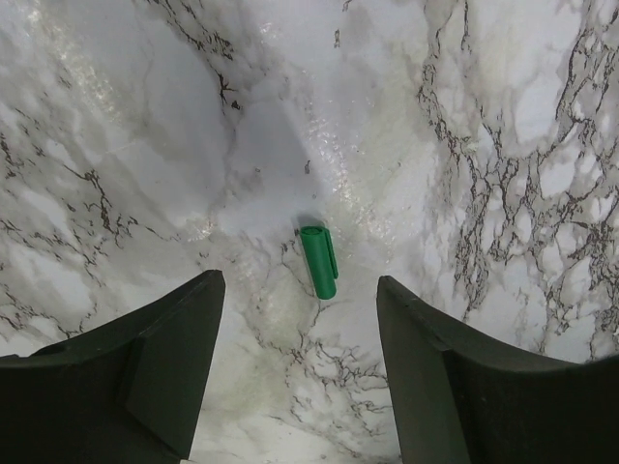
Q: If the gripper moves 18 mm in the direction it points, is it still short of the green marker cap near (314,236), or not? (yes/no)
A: Yes.
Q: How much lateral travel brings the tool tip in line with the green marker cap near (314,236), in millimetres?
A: Right: 8 mm.
